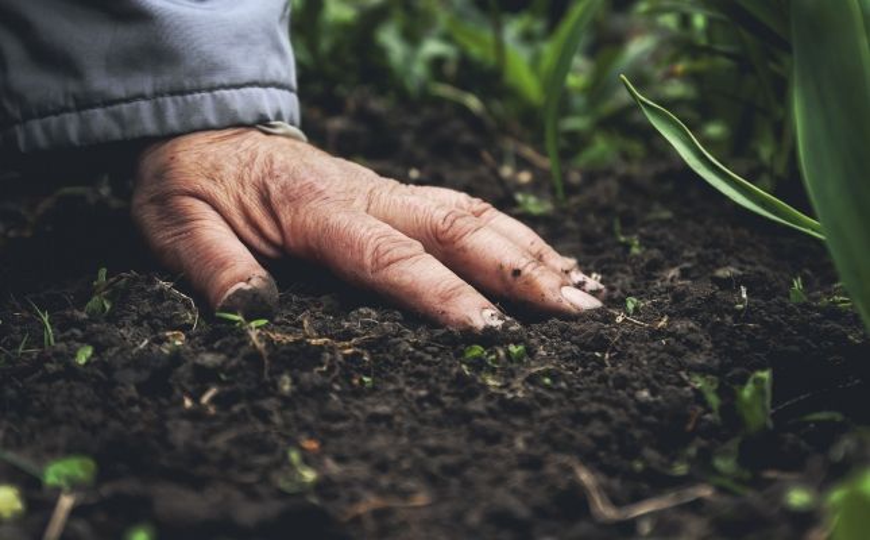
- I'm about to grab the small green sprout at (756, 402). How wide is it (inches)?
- Best guess: 0.4 inches.
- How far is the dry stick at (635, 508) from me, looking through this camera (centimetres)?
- Depth: 41.5 centimetres.
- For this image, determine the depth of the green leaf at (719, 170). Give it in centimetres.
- 49.0 centimetres or so.
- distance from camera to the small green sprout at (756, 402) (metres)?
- Roughly 0.444 metres.
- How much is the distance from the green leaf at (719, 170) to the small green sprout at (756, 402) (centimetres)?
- roughly 9.5 centimetres
